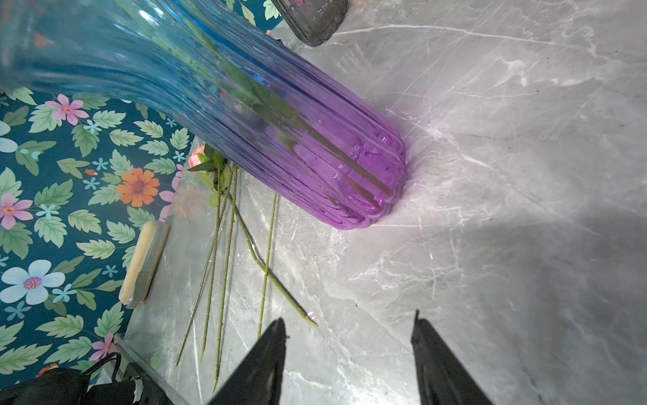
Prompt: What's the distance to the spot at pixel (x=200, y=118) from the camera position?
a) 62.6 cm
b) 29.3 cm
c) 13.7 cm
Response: c

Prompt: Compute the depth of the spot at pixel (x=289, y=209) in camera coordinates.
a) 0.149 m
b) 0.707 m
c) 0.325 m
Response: c

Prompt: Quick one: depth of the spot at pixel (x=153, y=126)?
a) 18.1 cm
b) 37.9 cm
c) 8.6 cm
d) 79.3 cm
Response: d

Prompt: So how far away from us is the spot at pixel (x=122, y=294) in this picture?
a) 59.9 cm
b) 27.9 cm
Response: a

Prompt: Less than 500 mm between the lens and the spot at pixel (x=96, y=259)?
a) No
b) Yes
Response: a

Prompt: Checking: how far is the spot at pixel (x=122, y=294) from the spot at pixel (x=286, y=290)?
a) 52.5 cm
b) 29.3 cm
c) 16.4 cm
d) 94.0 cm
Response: a

